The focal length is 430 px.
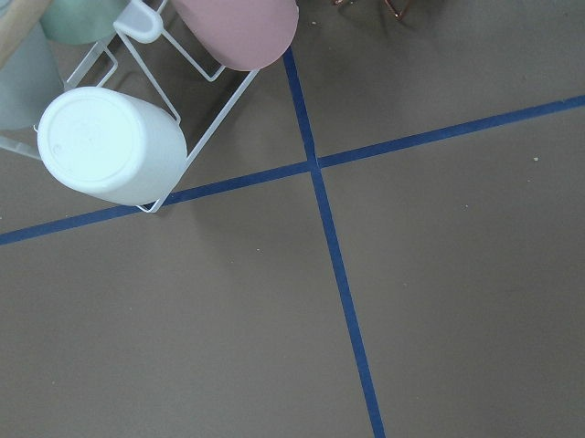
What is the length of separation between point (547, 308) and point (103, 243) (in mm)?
406

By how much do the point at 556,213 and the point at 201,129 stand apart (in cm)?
33.0

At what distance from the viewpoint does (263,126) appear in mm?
386

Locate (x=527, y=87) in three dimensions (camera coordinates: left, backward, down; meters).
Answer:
(-0.214, -0.386, -0.122)

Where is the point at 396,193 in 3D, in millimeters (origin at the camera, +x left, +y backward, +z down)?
(-93, -385, -25)

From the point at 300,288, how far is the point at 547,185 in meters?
0.243

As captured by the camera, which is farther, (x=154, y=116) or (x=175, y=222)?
(x=175, y=222)

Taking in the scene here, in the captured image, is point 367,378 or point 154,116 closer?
point 154,116

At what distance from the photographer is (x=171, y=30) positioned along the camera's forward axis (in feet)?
1.267

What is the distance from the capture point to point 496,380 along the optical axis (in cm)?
38.2

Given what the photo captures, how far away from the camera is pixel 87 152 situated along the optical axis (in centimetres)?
22.4

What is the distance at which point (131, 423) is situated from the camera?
1.255 feet

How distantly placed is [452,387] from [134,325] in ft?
0.958

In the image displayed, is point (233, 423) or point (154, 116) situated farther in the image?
point (233, 423)

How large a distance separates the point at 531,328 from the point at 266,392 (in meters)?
0.246

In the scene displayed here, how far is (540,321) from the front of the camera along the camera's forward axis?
383 mm

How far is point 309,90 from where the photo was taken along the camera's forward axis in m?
0.387

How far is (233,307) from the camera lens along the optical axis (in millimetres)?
384

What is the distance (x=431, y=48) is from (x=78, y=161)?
12.42 inches

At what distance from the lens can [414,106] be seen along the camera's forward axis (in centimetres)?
38.6

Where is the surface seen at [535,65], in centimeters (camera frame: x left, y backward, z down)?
(-22.1, -38.6, -14.3)
